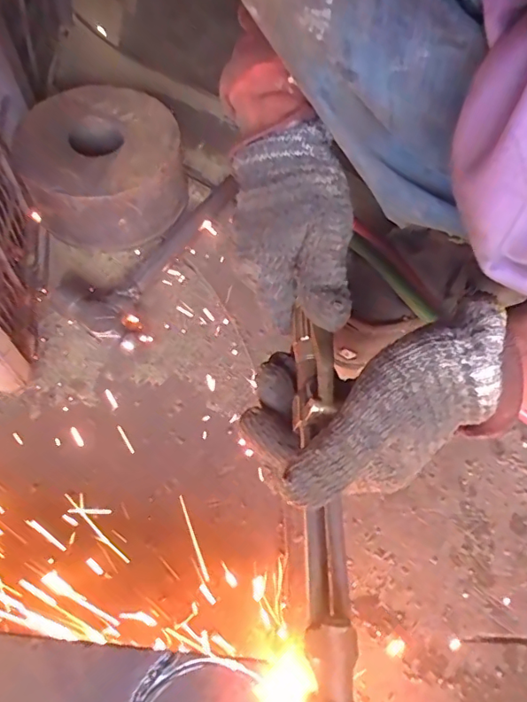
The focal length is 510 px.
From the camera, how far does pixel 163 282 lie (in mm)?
521

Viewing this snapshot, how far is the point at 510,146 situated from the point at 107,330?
1.214 feet

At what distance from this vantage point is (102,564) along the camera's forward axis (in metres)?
0.395

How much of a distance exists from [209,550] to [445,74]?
35.8 cm

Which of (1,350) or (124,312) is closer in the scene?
(1,350)

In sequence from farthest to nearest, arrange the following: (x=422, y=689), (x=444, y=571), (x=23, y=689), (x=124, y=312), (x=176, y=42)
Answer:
(x=176, y=42) → (x=124, y=312) → (x=444, y=571) → (x=422, y=689) → (x=23, y=689)

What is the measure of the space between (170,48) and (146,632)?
68.2 centimetres

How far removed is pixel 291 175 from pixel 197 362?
222 mm

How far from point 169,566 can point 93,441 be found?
0.125 metres

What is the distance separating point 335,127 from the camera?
26.8cm

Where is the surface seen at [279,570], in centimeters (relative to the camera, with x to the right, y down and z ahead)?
(1.3, 17.4, 39.9)

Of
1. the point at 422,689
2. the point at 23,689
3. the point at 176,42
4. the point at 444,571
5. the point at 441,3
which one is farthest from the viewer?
the point at 176,42

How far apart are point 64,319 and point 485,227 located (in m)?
0.401

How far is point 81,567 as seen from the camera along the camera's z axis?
39.4 centimetres

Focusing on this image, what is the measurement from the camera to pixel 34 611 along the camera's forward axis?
36.3 centimetres

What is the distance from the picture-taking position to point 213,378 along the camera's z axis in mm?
484

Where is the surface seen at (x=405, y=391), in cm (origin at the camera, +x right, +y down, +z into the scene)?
(7.1, 2.0, 25.6)

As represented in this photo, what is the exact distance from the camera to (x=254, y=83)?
348mm

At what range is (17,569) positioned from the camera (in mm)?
386

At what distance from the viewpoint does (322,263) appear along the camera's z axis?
313mm

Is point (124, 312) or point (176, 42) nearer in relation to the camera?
point (124, 312)

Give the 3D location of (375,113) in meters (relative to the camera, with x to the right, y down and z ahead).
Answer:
(0.055, -0.117, 0.255)

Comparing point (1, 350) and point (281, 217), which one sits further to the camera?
point (1, 350)
